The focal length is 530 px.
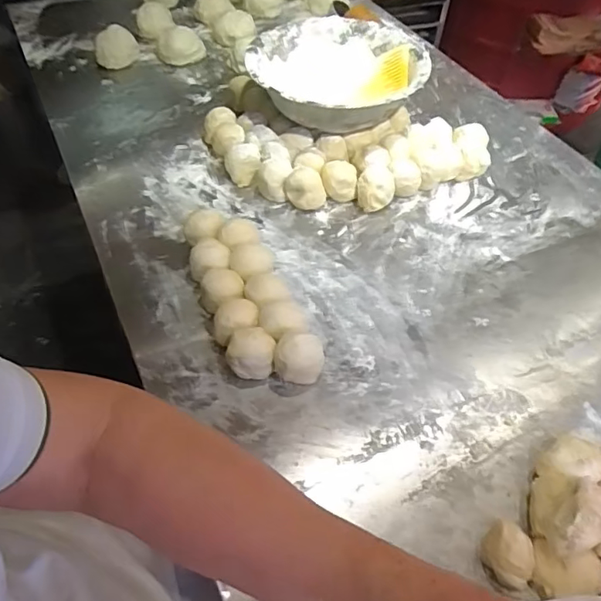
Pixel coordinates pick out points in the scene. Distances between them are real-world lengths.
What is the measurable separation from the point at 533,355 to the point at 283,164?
0.43 meters

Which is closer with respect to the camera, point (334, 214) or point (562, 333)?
point (562, 333)

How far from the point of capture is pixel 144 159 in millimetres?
859

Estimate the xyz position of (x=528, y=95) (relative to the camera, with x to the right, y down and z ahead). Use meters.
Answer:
(0.991, -0.891, 2.291)

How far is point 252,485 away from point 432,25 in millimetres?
2128

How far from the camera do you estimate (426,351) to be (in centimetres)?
63.2

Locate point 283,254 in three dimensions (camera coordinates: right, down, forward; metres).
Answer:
(-0.024, -0.063, 0.729)

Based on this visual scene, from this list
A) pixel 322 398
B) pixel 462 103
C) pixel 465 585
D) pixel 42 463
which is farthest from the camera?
pixel 462 103

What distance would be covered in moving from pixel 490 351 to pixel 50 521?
1.701ft

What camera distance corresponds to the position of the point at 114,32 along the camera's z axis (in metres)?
1.03

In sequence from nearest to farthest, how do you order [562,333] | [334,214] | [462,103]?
[562,333] < [334,214] < [462,103]

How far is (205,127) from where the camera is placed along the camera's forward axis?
871mm

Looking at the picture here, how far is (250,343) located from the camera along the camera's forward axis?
56.4cm

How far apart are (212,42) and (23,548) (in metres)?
1.03

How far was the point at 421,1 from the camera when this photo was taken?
6.389ft

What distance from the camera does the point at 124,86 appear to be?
1016 mm

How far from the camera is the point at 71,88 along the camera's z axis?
3.357 ft

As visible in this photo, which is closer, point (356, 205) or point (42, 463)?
point (42, 463)

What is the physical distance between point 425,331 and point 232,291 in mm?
241

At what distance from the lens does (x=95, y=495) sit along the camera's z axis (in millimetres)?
339

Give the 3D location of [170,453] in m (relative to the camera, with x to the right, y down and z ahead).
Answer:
(-0.081, 0.095, 0.327)

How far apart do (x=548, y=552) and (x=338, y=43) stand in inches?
32.43

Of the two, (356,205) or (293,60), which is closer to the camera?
(356,205)
